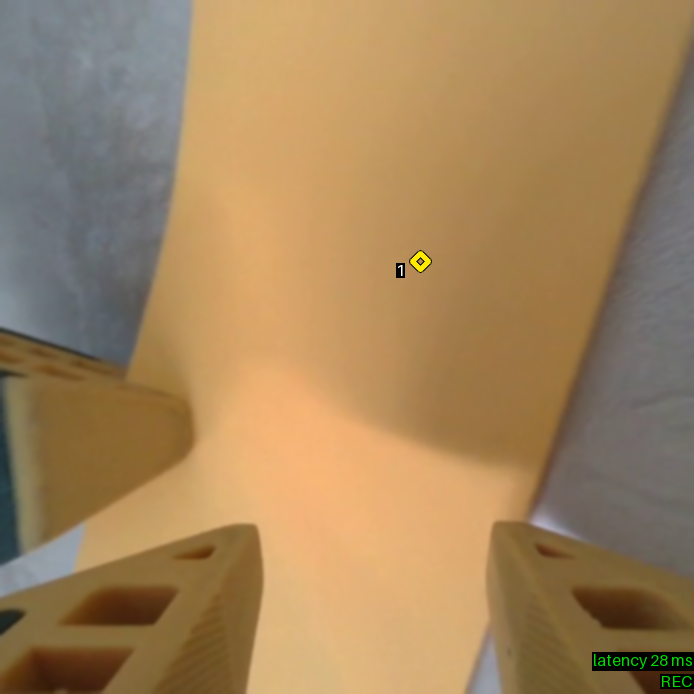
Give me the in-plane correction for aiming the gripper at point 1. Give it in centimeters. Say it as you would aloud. One centimetre to the right; four centimetres up
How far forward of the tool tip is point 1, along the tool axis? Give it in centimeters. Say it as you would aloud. Three centimetres
